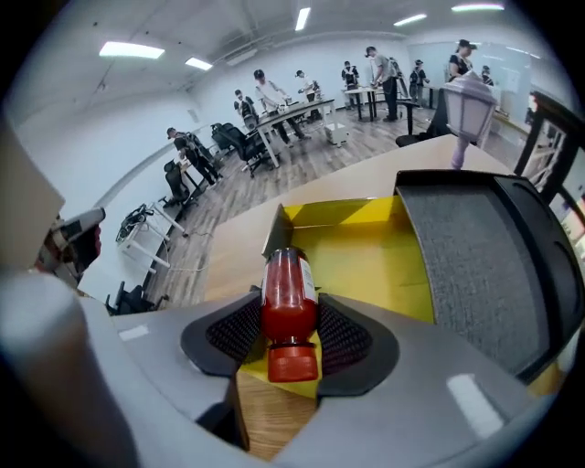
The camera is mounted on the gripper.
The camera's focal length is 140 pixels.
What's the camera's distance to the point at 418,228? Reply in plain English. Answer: It's about 97 millimetres away.
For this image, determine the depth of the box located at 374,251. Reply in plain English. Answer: Somewhere near 159 millimetres.
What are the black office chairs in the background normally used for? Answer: Sitting on
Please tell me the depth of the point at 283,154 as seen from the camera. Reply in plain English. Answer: 2703 millimetres, roughly.
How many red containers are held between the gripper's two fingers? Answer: There is one red container held between the fingers.
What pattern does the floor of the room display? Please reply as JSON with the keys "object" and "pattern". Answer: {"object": "floor", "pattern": "wood-grain planks"}
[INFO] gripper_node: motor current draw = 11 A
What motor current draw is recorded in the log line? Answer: 11 A
